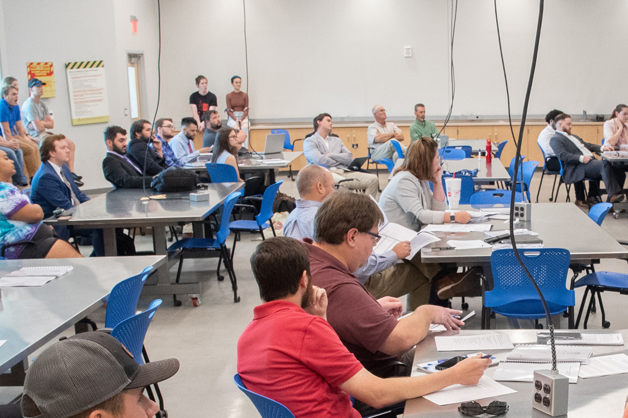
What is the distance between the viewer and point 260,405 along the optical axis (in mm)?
2708

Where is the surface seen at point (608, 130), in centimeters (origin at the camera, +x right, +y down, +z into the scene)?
(383, -104, 1170)

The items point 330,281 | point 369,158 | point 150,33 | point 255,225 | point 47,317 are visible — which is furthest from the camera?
point 150,33

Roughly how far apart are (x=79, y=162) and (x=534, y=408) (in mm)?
13141

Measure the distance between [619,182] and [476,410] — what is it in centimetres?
943

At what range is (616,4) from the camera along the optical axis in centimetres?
1640

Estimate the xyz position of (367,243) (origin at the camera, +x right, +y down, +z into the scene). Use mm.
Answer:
(215, 137, 3676)

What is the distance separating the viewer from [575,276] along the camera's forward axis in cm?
594

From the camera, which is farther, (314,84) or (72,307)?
(314,84)

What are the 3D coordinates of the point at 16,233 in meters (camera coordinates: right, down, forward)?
(-1.92, 0.18, 6.48)

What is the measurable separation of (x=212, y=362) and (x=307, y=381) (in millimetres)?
3191

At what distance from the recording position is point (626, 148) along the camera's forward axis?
1148 cm

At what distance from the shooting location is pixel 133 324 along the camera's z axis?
3.97 metres

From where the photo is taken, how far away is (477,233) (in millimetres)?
5772

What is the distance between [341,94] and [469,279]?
11985 millimetres

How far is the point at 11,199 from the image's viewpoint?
650cm

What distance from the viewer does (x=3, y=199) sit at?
21.3 feet

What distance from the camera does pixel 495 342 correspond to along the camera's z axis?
334 cm

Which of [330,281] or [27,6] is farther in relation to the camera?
[27,6]

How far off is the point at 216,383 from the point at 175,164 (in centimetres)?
559

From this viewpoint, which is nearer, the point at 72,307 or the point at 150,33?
the point at 72,307

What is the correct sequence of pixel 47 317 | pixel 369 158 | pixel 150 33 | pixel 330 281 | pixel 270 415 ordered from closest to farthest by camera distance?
pixel 270 415, pixel 330 281, pixel 47 317, pixel 369 158, pixel 150 33

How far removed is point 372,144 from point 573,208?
6.15 meters
